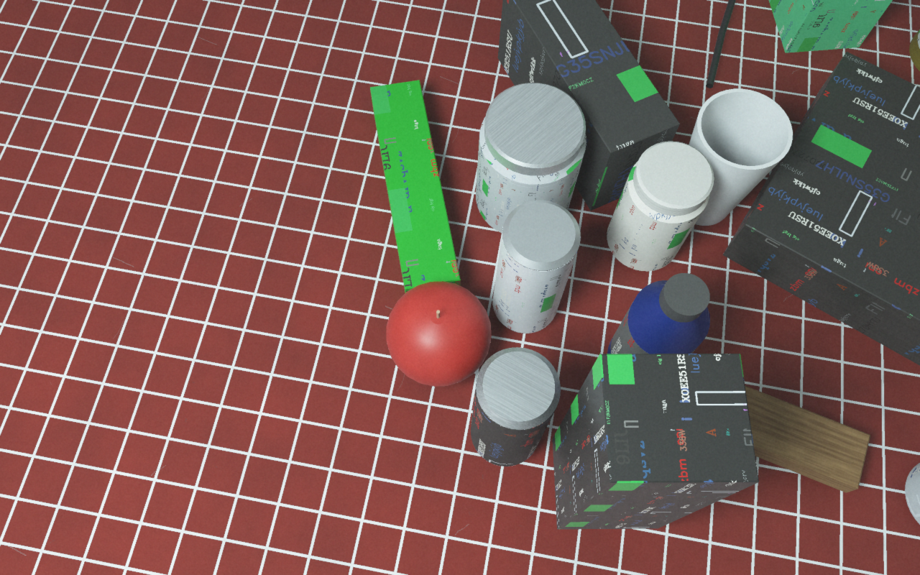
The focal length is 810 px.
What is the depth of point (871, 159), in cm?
66.1
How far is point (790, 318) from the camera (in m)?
0.669
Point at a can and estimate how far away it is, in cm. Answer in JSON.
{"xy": [513, 405], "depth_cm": 50.1}
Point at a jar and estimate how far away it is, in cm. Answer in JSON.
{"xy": [660, 205], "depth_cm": 58.2}
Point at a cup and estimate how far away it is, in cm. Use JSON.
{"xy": [741, 141], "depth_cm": 66.3}
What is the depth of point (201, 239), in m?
0.689
